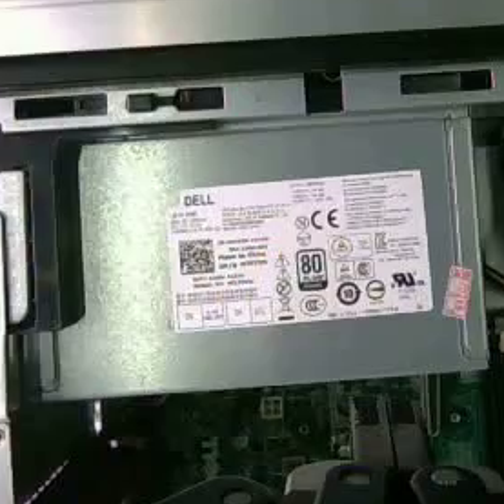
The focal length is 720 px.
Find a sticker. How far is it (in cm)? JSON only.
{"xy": [301, 250], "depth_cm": 21.6}
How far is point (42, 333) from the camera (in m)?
0.21
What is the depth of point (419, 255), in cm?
21.7
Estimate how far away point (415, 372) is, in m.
0.21
